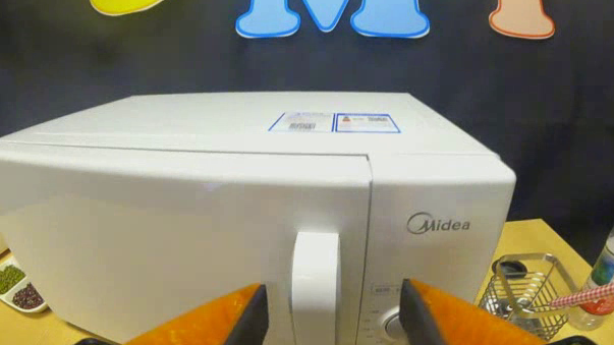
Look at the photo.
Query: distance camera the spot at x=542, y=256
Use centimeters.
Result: approximately 26.3 centimeters
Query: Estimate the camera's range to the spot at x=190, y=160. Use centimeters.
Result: approximately 13.8 centimeters
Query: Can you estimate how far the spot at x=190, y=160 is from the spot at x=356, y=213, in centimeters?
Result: approximately 7.4 centimeters
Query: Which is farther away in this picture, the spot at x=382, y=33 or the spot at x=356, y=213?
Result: the spot at x=382, y=33
